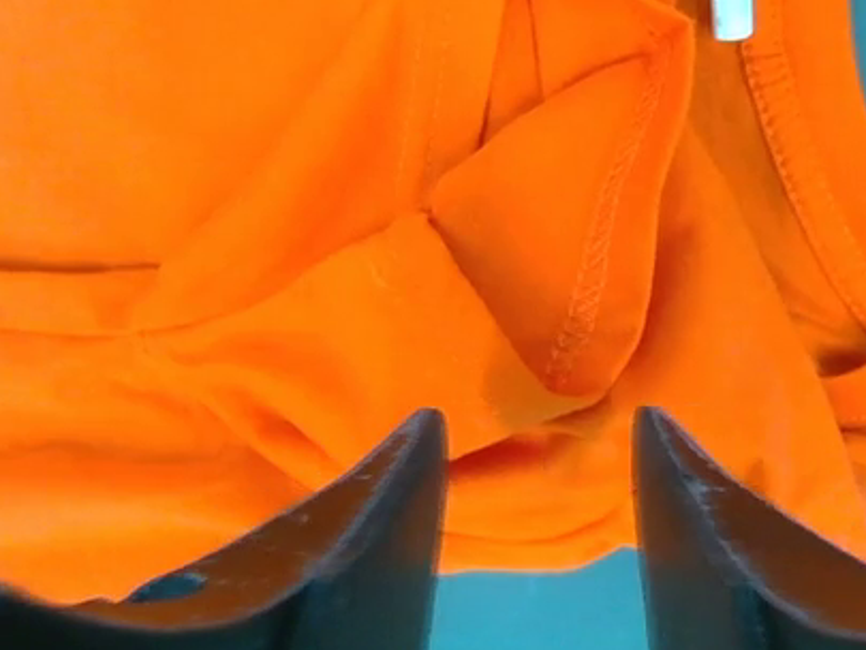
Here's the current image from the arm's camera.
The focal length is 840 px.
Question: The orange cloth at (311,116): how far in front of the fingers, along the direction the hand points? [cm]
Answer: 9

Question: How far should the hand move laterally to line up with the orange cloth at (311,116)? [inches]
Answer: 2 to the left

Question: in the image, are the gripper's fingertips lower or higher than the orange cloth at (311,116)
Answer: lower

